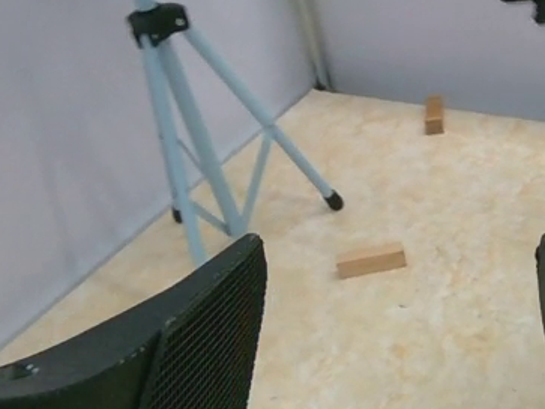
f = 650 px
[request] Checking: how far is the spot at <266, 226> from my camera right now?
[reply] 0.854 m
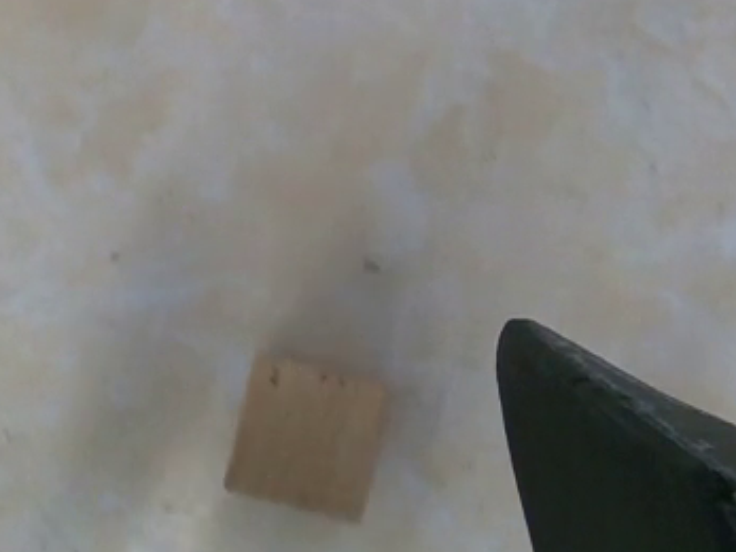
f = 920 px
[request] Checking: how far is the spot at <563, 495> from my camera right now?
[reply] 0.124 m
